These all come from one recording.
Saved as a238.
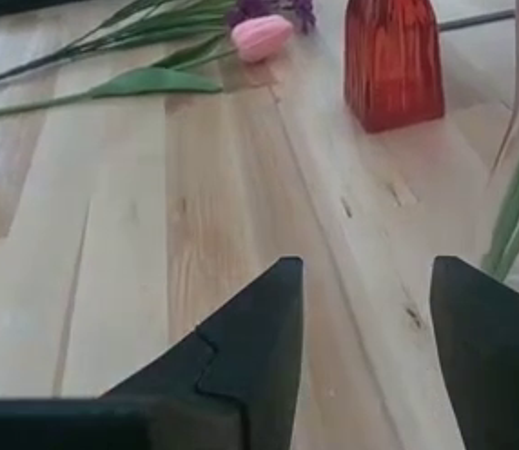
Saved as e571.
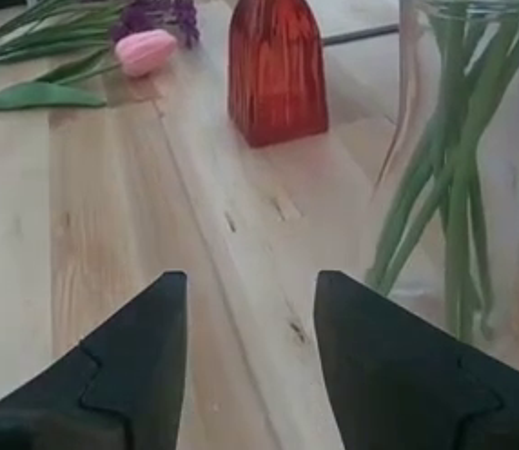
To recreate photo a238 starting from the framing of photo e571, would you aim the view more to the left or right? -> Left.
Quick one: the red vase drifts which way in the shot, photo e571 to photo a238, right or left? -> Right.
